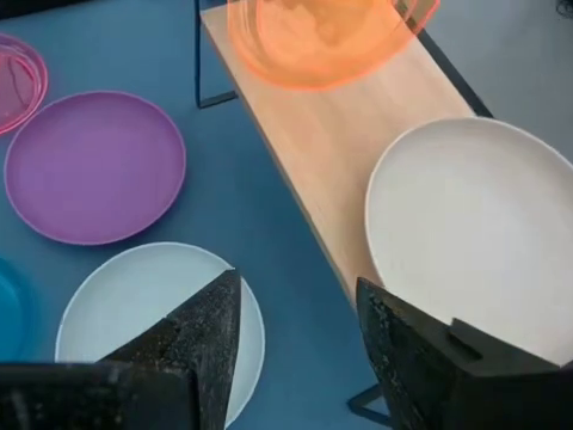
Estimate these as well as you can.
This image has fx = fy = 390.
how far away is the point at (504,32) from the camera in this shot
Report lengths in metres. 1.74 m.
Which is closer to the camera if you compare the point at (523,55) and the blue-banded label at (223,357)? I can't see the blue-banded label here.
How far back from the lens is the point at (572,286) (metres)? 0.30 m.
Find a beige plate and give the pixel. (494,227)
